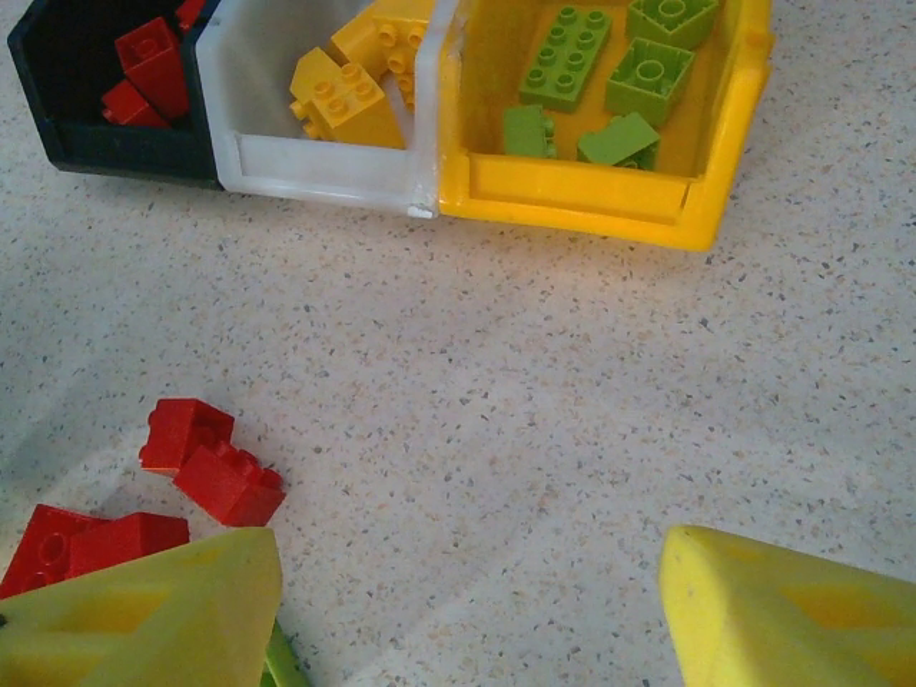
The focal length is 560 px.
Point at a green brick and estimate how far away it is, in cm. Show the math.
Position in the image: (554, 82)
Edges: (540, 47), (591, 70)
Size in the image = √((591 - 540)² + (70 - 47)²) = 56 px
Physical size ≈ 3.1 cm
Distance from the camera = focal length · physical size / size in the image = 560 · 3.1 / 56 = 31.0 cm
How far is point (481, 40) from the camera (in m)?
0.24
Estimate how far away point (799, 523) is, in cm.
20.9
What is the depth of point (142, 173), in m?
0.30
